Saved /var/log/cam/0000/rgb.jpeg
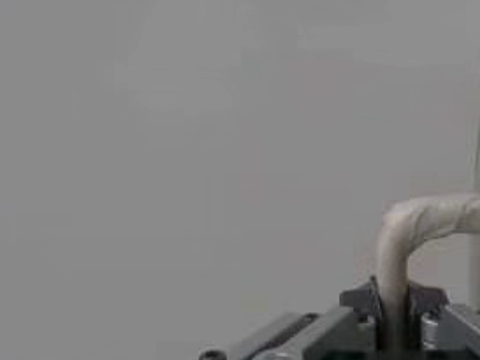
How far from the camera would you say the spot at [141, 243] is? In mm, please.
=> approximately 533 mm
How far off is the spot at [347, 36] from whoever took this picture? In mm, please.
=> approximately 493 mm
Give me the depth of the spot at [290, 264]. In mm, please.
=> approximately 514 mm
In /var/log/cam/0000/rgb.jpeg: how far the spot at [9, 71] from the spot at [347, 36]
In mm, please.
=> approximately 294 mm
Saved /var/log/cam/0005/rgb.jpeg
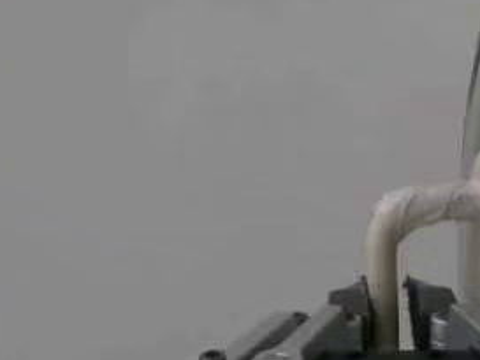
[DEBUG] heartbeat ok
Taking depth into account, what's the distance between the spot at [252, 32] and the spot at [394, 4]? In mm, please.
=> approximately 128 mm
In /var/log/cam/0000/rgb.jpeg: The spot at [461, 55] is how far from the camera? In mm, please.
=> approximately 480 mm
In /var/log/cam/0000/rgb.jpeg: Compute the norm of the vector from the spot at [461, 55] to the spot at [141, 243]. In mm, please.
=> approximately 326 mm
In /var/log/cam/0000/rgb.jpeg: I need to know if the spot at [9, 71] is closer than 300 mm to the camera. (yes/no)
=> no
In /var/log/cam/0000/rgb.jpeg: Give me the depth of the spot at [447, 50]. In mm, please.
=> approximately 481 mm
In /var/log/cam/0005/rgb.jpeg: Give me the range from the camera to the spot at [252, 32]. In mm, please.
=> approximately 509 mm
